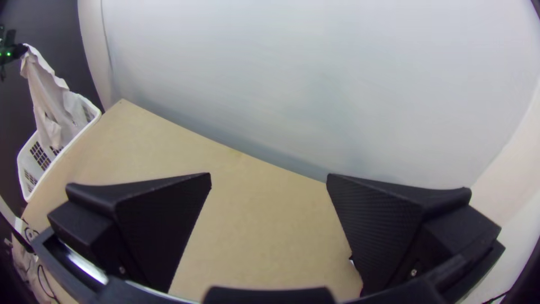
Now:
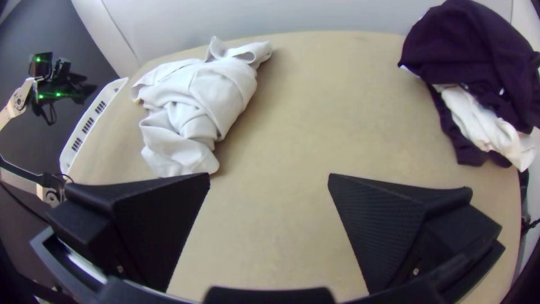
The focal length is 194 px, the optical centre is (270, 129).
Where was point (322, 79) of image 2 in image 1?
[290, 246]
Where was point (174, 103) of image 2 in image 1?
hidden
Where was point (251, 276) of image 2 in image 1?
out of view
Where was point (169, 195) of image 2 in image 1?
on the gripper
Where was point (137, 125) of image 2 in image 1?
hidden
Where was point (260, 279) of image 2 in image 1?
out of view
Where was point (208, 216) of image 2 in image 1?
out of view
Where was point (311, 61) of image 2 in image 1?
[287, 220]
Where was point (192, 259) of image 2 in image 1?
out of view
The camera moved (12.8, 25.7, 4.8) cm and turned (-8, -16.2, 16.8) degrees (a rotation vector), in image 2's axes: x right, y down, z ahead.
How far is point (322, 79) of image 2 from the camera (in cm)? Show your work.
Match in image 1: (290, 246)
Lens distortion: too large to triangulate
Depth: about 32.1 cm
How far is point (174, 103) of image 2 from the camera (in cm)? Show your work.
Match in image 1: hidden, so can't triangulate
Depth: about 29.7 cm
